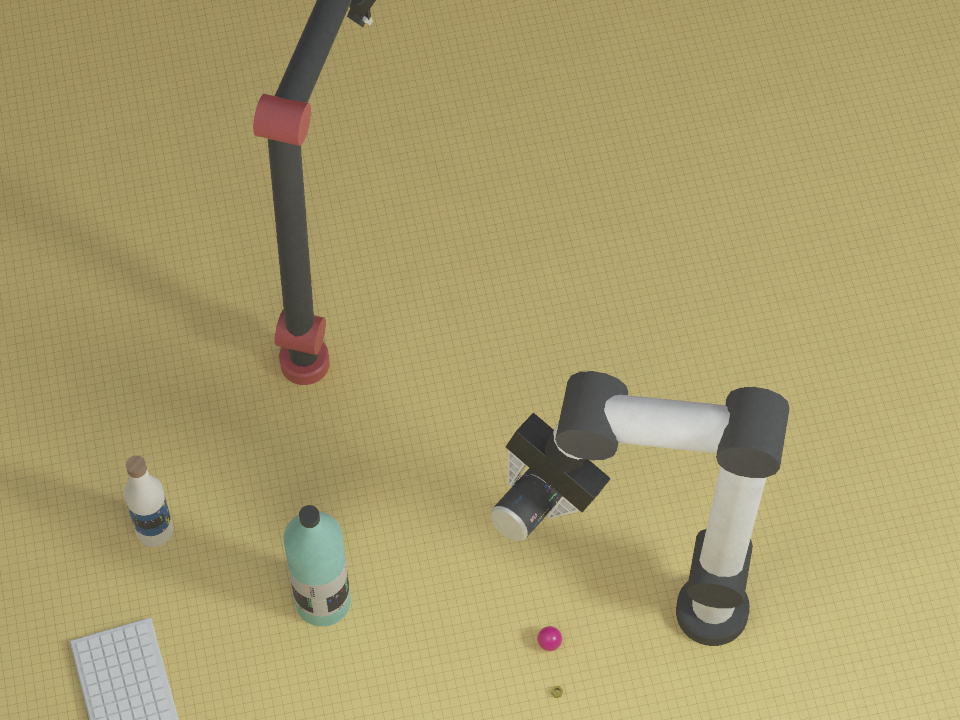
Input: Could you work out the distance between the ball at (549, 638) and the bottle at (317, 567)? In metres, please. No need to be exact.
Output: 0.4 meters.
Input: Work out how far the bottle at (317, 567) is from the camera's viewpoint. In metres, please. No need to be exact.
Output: 3.7 meters.
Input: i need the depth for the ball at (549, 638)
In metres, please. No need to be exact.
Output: 3.8 meters.
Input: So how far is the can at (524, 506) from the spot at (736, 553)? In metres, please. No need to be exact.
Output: 0.3 meters.
